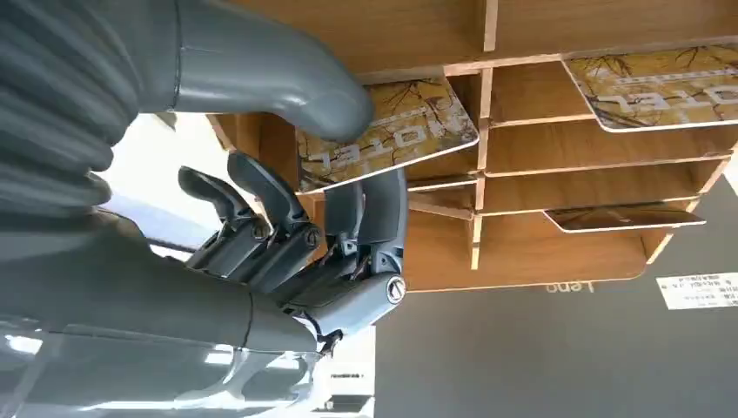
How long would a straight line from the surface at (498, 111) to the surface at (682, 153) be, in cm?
Close to 8.1 centimetres.
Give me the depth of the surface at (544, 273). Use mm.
Roughly 218 millimetres.
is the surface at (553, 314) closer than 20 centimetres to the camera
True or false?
False.
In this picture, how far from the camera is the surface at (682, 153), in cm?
Maybe 15.5 centimetres.
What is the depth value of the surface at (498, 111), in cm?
14.7 centimetres from the camera.
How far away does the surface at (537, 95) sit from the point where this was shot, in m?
About 0.147 metres from the camera.
